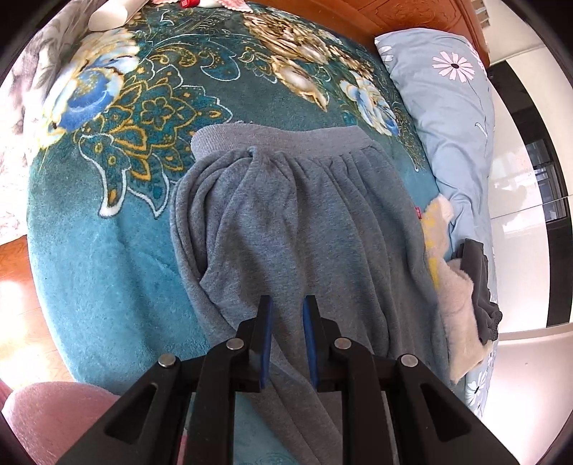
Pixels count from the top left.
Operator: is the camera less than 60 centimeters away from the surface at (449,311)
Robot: yep
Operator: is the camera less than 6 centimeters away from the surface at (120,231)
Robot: nope
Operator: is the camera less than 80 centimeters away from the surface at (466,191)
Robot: yep
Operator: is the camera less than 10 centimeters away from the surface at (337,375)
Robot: yep
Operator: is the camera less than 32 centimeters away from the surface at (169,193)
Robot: yep
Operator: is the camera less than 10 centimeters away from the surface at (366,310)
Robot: nope
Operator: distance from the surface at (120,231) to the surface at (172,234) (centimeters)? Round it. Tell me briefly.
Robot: ~4 centimeters
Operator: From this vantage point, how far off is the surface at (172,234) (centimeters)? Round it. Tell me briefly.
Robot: 13 centimeters from the camera.
